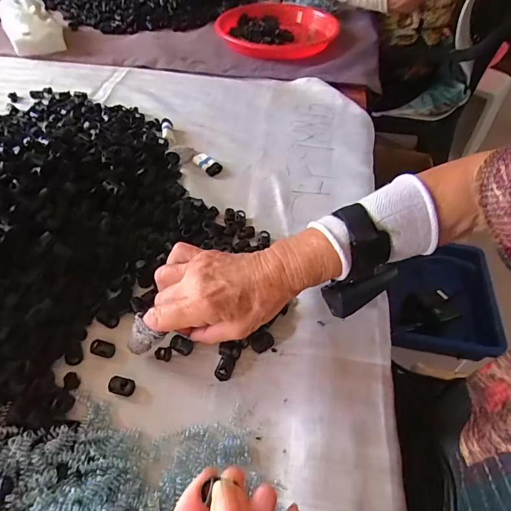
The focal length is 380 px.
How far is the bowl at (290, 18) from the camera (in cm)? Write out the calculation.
Edge pixels: (214, 23), (339, 34)
Actual size ≈ 23.8 cm
Size in pixels = √((339 - 214)² + (34 - 23)²) = 125 px
Depth = focal length × actual size / size in pixels = 380 × 23.8 / 125 = 72.4 cm
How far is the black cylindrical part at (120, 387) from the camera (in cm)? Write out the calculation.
Edge pixels: (108, 383), (135, 389)
Actual size ≈ 2.3 cm
Size in pixels = √((135 - 108)² + (389 - 383)²) = 28 px
Depth = focal length × actual size / size in pixels = 380 × 2.3 / 28 = 31.2 cm
